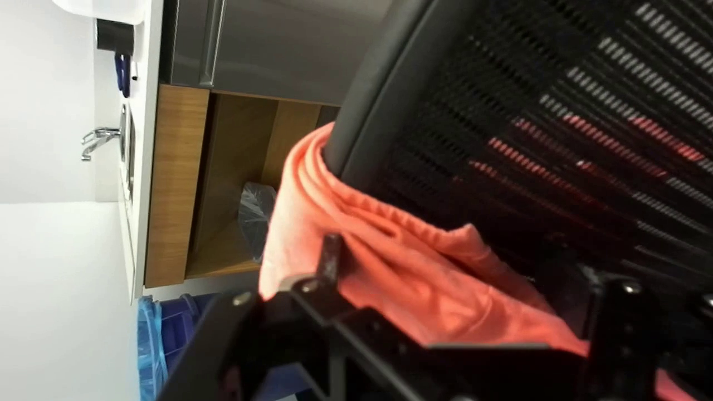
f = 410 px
How long would a straight line from the surface at <290, 377> to the surface at <484, 232> be? Roughly is fine.
1.9 metres

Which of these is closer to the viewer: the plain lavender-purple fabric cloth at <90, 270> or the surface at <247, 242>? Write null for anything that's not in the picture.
null

Can the camera see the red cloth right now?
Yes

Pick the farther one: the surface at <164, 230> or the surface at <190, 86>.
The surface at <164, 230>

